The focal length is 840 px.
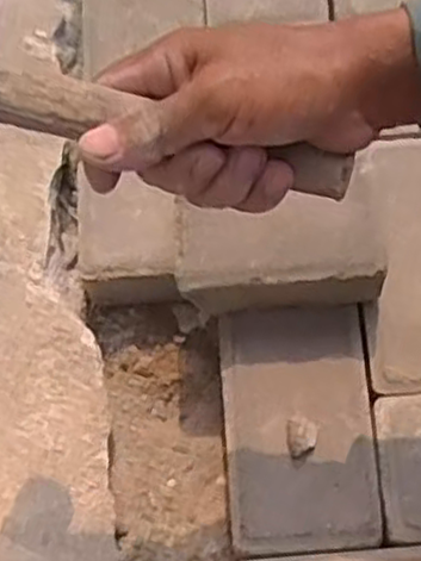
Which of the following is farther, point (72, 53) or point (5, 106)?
point (72, 53)

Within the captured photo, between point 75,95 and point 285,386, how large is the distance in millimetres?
276

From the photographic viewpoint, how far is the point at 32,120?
1.256ft

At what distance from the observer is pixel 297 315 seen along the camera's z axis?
1.964ft

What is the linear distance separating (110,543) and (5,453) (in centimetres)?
9.6

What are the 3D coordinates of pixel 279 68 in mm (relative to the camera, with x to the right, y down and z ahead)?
(30, -89, 360)

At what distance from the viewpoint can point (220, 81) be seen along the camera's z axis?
14.12 inches

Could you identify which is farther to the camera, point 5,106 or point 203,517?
point 203,517

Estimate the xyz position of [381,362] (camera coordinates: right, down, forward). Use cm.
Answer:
(12.2, 5.9, 58.7)

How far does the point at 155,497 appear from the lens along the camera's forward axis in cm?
60.7

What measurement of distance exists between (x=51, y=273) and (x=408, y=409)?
0.941 ft

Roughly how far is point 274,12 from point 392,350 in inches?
11.94

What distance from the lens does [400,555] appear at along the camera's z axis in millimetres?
530

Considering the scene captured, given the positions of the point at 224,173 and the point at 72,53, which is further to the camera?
the point at 72,53

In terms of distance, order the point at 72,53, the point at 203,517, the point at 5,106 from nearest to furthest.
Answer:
1. the point at 5,106
2. the point at 203,517
3. the point at 72,53

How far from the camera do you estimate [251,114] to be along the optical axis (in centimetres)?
36.1

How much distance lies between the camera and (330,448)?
0.562m

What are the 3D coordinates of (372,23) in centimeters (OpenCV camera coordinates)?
(7.0, -11.0, 36.3)

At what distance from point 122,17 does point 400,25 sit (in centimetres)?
39.3

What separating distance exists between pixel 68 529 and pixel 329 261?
0.826 feet

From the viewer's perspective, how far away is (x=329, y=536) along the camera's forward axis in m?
0.540

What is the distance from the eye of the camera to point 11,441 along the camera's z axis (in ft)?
1.910

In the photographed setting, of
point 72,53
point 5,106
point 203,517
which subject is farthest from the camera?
point 72,53
